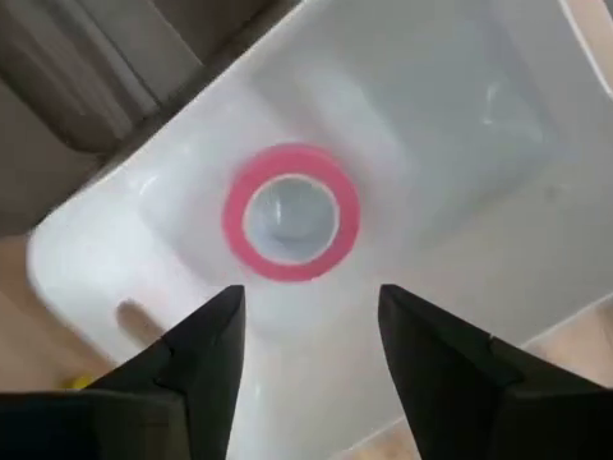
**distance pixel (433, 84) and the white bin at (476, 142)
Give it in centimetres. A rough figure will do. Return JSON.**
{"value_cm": 3}

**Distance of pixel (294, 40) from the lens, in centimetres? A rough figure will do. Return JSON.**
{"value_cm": 18}

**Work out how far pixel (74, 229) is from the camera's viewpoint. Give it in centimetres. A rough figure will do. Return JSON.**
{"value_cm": 13}

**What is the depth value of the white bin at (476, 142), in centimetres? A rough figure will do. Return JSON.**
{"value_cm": 20}

